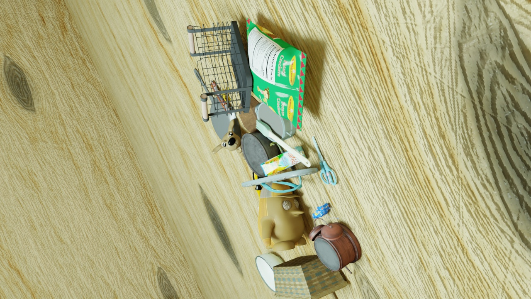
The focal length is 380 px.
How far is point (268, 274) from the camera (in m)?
1.42
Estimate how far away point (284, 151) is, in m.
1.08
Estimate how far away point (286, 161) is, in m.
1.02
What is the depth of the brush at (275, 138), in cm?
101.5
